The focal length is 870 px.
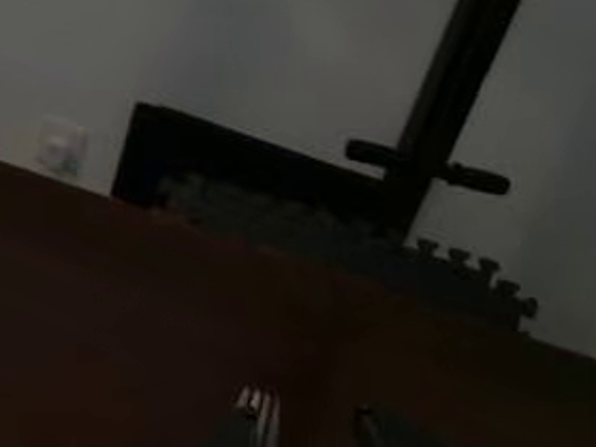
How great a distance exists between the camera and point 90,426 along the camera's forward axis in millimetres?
329

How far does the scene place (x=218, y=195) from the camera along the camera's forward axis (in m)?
1.194

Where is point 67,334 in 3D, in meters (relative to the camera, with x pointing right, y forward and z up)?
(-0.105, 0.382, -0.050)

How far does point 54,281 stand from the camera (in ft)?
1.379

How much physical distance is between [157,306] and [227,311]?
1.63 inches

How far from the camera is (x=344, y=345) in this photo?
0.474m

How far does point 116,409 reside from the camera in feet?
1.134

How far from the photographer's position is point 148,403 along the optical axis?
1.177 feet

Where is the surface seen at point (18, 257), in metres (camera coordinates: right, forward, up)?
(-0.142, 0.426, -0.017)

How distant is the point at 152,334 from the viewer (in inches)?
16.14

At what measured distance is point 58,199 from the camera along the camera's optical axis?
19.67 inches

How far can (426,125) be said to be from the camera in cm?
118.6

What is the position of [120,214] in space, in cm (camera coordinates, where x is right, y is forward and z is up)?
(-10.7, 51.4, 0.5)
